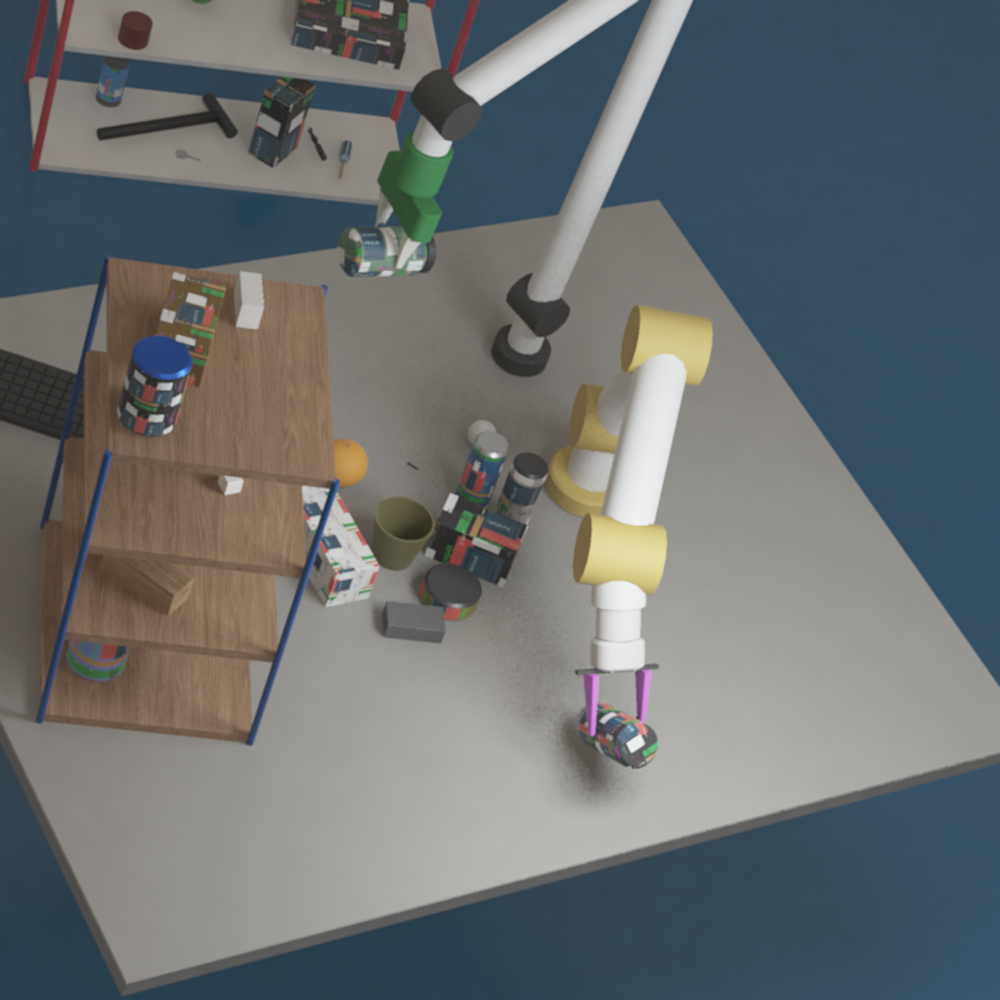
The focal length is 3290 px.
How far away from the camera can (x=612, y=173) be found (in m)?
4.844

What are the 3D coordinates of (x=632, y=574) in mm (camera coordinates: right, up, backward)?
(179, -100, -4439)

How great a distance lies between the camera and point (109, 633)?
4.272 m

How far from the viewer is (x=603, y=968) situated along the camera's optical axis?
17.606 feet

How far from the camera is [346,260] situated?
4641mm

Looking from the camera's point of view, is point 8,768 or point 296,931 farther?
point 8,768

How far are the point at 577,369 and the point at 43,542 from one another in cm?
96.9

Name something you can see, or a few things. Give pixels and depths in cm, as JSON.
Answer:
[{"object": "jar", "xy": [619, 736], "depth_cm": 444.3}, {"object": "box", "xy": [476, 539], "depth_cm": 472.4}]

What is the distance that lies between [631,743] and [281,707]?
483mm

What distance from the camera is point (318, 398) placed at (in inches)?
164.58

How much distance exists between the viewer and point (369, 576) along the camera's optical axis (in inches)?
182.98

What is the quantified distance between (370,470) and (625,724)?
649 millimetres

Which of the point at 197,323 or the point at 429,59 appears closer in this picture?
the point at 197,323

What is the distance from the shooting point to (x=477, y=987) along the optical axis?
5.273 m

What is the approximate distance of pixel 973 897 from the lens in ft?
18.646

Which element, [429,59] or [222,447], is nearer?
[222,447]

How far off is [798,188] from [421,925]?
2.212m

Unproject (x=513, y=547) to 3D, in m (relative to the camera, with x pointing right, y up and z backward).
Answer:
(0.019, -0.068, -4.731)
